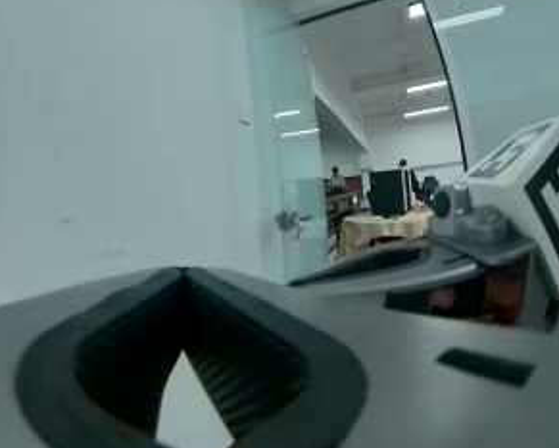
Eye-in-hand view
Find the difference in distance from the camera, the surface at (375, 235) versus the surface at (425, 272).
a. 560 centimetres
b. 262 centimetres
b.
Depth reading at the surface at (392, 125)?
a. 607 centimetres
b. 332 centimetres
a.
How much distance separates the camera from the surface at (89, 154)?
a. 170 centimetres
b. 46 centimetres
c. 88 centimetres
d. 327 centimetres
b.
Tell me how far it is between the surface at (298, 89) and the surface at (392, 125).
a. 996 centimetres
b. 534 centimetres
b.
